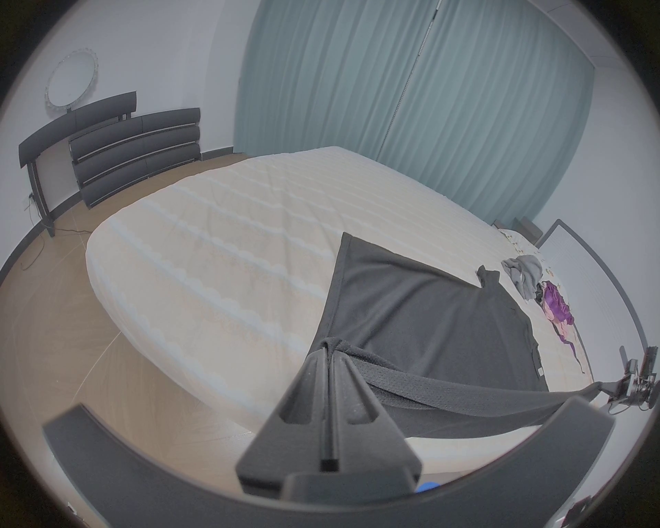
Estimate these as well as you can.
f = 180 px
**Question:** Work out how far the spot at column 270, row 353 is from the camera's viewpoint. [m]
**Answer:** Around 0.167 metres.

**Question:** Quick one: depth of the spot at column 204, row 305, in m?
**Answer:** Approximately 0.176 metres.

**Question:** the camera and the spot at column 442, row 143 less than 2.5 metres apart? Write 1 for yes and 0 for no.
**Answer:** 1

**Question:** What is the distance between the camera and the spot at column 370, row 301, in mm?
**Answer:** It's 246 millimetres away.

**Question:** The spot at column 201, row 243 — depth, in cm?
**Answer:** 23.2 centimetres, roughly.

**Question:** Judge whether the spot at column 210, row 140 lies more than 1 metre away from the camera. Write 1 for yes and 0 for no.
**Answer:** 1

